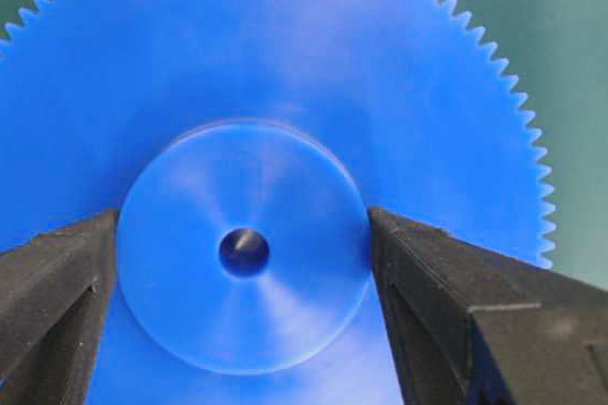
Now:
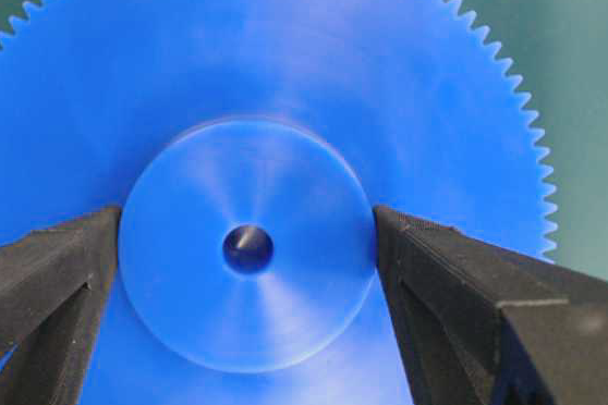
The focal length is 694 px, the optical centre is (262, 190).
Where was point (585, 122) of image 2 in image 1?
[582, 113]
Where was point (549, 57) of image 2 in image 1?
[544, 48]
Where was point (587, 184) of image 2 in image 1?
[586, 175]
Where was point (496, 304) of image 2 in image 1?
on the gripper
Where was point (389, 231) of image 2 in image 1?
moved
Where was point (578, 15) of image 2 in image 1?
[572, 6]
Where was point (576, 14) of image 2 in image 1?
[571, 5]
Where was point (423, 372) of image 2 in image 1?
on the gripper
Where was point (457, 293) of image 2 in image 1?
on the gripper
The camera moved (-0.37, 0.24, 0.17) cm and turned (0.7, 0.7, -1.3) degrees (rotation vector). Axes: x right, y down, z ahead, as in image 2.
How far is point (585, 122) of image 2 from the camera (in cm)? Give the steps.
Match in image 1: (582, 113)
Lens distortion: small
With the camera's turn undone = (582, 113) rotated by (-0.7, -0.7, 1.3) degrees = (573, 129)
Disparity in x = 573 - 585 = -12 px
Pixels from centre = 573 - 262 = 311 px
Depth = (focal length · move right - pixels from centre · move ahead) / disparity = (694 · (-0.37) - 311 · 0.17) / (-12) = (-256.78 - 52.87) / (-12) = -309.65 / (-12) = 25.8 cm
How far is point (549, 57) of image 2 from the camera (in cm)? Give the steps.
Match in image 1: (544, 48)
Lens distortion: small
With the camera's turn undone = (544, 48) rotated by (-0.7, -0.7, 1.3) degrees = (537, 64)
Disparity in x = 537 - 549 = -12 px
Pixels from centre = 537 - 262 = 275 px
Depth = (focal length · move right - pixels from centre · move ahead) / disparity = (694 · (-0.37) - 275 · 0.17) / (-12) = (-256.78 - 46.75) / (-12) = -303.53 / (-12) = 25.3 cm
